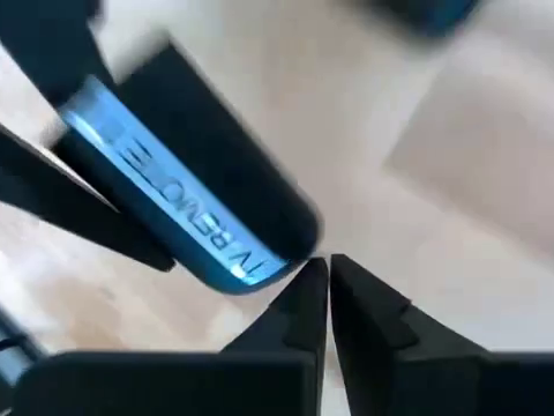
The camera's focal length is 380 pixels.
is the camera less than 200 mm away from the remote at (188,208)
(Y/N)
Answer:
Y.
checking depth order, point (380,73) or point (435,338) nearer the camera?
Answer:
Point (435,338).
Where along the depth axis is point (53,333), counting from the camera? No need to be exact.
Answer:
219 mm.
What's the camera depth reading for point (410,231)? No need to be exact.
Answer:
144 mm.
Can you measure point (406,228) to the remote at (188,208)? No need to be exact.
Answer:
89 mm.
Tell me how far it is between point (435,338) and point (380,73). No need to be exact.
Answer:
117 mm.
Report the depth value at point (406,228). No need to be exact.
Answer:
145 mm.
